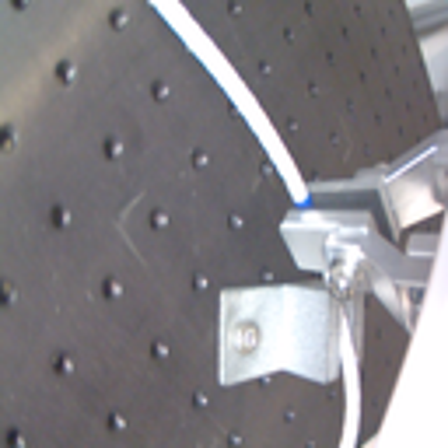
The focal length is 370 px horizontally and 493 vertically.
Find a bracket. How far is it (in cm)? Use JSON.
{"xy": [271, 334], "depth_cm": 15.7}
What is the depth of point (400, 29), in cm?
25.5
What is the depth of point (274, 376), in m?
0.162
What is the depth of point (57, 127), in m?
0.107
